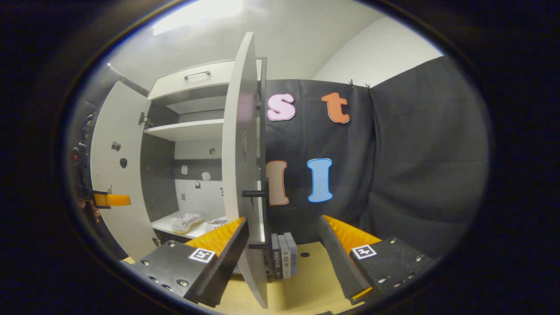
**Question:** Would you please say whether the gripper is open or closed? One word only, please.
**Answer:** Open

**Question:** Depth reading at pixel [344, 252] in mm?
**Answer:** Around 70 mm

**Question:** I'm trying to figure out if pixel [230, 228] or pixel [204, 212] is closer to the camera. Which?
**Answer:** Pixel [230, 228]

**Question:** Depth reading at pixel [284, 134] in mm?
**Answer:** Around 827 mm

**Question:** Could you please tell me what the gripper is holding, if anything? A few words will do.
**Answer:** Nothing is held between the jaws.

**Question:** Compute the depth of the black cloth wall near [393, 166] in camera coordinates. [mm]
**Answer:** Around 568 mm

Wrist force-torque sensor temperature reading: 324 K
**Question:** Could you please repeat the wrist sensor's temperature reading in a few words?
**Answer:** It reads 324 K.

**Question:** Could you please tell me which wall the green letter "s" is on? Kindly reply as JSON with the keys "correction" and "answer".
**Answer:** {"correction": "The letter s is pink, not green.", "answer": "It is on the black cloth-like backdrop behind the cabinet door."}

